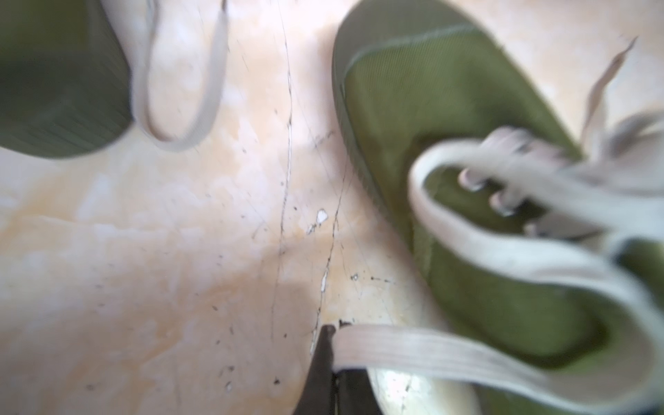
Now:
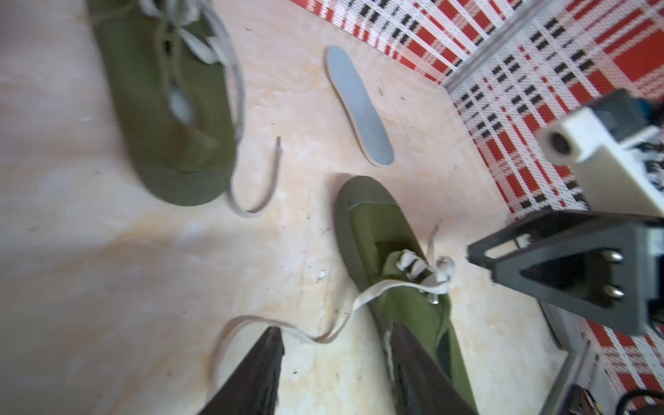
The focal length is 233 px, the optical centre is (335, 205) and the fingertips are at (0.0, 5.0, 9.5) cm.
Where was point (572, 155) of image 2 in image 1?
out of view
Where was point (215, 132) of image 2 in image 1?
out of view
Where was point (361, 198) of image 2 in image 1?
[369, 41]
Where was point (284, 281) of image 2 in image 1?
[250, 239]
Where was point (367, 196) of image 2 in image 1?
[384, 32]
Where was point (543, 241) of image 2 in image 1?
out of view
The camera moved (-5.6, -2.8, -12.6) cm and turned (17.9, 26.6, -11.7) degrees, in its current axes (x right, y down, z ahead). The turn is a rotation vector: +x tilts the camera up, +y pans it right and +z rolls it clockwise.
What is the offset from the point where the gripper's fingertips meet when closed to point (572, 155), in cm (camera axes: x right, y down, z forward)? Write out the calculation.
Match in image 1: out of view, so can't triangulate
Estimated depth ≈ 17.7 cm
Right of the camera ≈ 18.0 cm
Down from the camera ≈ -3.5 cm
Offset = (right, down, depth) − fingertips = (18.0, -3.5, 17.7) − (0.0, 5.0, 9.5) = (18.0, -8.5, 8.2) cm
Between the fingers? no
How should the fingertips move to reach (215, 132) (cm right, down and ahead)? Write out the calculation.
Match in image 1: out of view, so can't triangulate
Estimated depth ≈ 17.3 cm
Right of the camera ≈ -8.9 cm
Down from the camera ≈ -5.1 cm
Offset = (right, down, depth) − fingertips = (-8.9, -5.1, 17.3) − (0.0, 5.0, 9.5) = (-8.9, -10.1, 7.8) cm
Between the fingers? no
